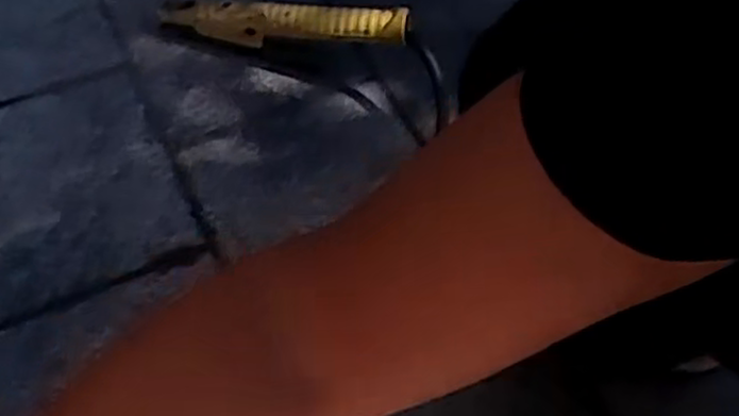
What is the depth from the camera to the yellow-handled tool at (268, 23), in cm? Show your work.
Edge pixels: (160, 21), (407, 29)
True size across the line of sight: about 27.6 cm
Size in pixels = sqrt((407 - 160)^2 + (29 - 21)^2) = 247 px
Focal length: about 780 px
Distance from the camera = focal length * true size / size in pixels = 780 * 27.6 / 247 = 87.2 cm
